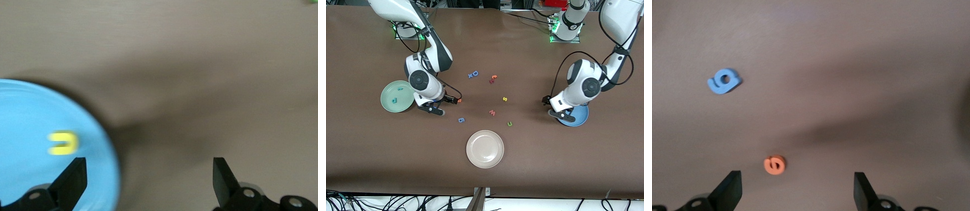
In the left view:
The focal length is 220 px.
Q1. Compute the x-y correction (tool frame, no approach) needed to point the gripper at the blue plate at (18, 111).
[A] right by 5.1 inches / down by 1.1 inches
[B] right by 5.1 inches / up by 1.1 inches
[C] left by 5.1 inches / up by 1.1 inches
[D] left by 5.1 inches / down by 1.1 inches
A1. C

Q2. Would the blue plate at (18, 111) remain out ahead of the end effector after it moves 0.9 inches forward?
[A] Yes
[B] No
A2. A

